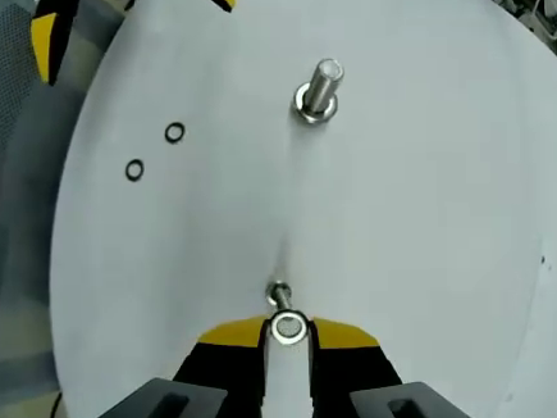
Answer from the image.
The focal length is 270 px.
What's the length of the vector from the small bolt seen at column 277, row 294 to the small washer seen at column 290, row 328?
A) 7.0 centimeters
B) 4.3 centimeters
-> A
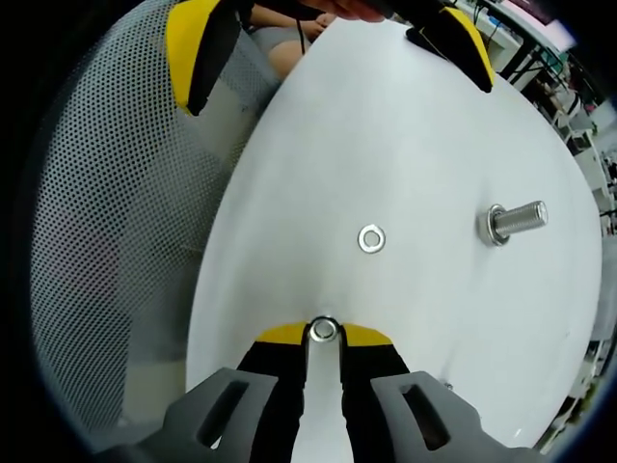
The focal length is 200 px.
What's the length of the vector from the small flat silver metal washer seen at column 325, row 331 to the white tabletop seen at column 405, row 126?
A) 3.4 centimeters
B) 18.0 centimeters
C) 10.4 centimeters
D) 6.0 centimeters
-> B
